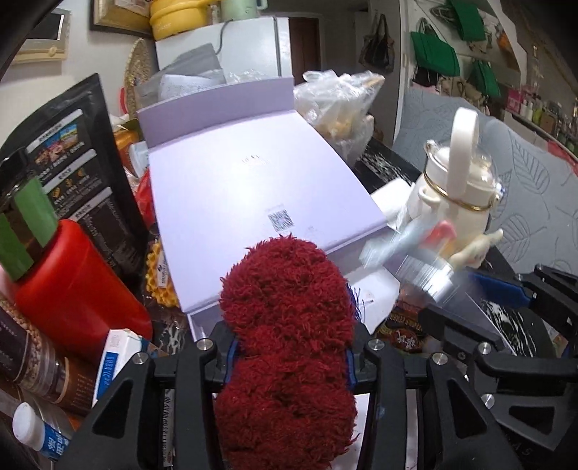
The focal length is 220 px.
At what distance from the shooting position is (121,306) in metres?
0.16

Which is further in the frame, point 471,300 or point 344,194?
point 344,194

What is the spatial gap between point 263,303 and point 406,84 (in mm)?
1973

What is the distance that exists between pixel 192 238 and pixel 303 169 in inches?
5.51

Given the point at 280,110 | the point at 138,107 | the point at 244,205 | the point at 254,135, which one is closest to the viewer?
the point at 244,205

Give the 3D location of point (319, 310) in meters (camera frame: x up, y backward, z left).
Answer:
(-0.024, -0.078, -0.012)

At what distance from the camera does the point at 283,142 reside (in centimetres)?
25.5

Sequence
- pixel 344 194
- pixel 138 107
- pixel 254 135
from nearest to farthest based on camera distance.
pixel 344 194, pixel 254 135, pixel 138 107

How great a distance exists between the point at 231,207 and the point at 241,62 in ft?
2.48

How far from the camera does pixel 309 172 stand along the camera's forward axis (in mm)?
239

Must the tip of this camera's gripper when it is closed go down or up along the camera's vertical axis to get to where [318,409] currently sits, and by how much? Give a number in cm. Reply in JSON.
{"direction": "down", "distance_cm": 1.9}

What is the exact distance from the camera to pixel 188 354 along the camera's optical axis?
7.0cm

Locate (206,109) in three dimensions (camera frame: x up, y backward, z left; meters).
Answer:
(0.178, -0.237, 0.107)

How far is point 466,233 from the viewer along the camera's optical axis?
15.6 centimetres

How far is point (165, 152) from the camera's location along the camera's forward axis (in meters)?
0.23

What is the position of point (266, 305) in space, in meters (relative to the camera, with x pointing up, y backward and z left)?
(-0.023, -0.083, 0.008)

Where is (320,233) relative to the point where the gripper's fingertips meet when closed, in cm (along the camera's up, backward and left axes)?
(4.6, -7.8, -3.1)

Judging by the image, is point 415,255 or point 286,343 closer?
point 286,343

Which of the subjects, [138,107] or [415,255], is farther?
[138,107]

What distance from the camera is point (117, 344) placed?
0.12 meters

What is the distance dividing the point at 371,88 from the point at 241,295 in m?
0.39

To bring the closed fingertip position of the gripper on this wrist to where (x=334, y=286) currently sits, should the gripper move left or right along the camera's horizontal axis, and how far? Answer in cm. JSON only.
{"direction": "right", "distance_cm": 1.8}

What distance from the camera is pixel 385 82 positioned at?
1499mm

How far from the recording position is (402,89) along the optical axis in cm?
128.1

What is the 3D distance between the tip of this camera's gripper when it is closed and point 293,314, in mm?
54

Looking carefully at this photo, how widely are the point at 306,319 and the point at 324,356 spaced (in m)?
0.01

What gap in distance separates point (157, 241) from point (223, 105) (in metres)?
0.20
